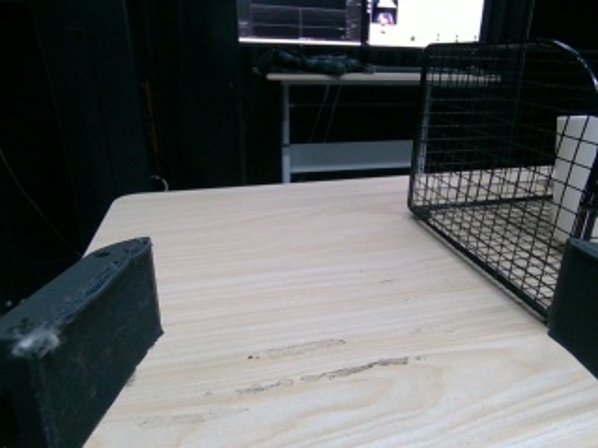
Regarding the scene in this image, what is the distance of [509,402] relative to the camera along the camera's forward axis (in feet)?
0.640

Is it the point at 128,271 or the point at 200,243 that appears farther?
the point at 200,243

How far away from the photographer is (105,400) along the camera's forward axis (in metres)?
0.070

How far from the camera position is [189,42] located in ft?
5.273

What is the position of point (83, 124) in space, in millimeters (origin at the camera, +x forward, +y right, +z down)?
(1279, -665, -309)

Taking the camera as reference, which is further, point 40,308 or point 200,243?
point 200,243

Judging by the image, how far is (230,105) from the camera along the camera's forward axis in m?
1.708

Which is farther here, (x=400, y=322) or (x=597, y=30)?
(x=597, y=30)

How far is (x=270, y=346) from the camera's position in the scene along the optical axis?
240mm

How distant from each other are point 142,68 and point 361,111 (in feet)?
3.332

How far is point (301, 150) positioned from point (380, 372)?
5.617 ft

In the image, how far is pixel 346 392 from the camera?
8.08 inches

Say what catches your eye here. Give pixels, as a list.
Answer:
- basket (501,122)

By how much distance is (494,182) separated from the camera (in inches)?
20.44

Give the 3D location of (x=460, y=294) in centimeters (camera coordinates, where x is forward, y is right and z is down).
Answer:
(28.6, 11.7, 5.0)

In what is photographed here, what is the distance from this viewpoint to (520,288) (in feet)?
0.904

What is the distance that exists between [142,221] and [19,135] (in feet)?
5.188

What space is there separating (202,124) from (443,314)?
5.301 feet
